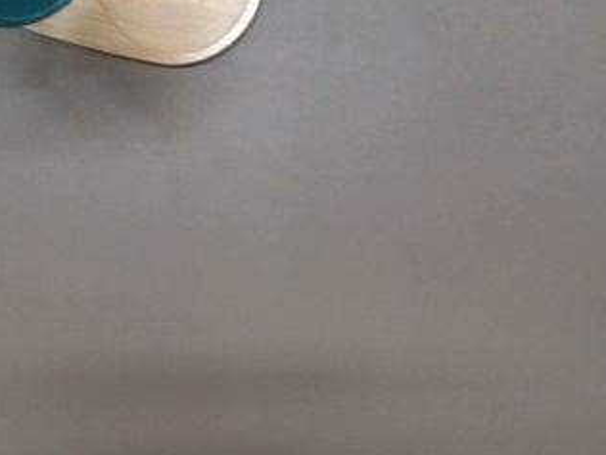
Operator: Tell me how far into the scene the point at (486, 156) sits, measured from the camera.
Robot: 23.8 inches
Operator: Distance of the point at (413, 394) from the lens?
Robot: 24.2 inches
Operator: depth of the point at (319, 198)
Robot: 23.6 inches
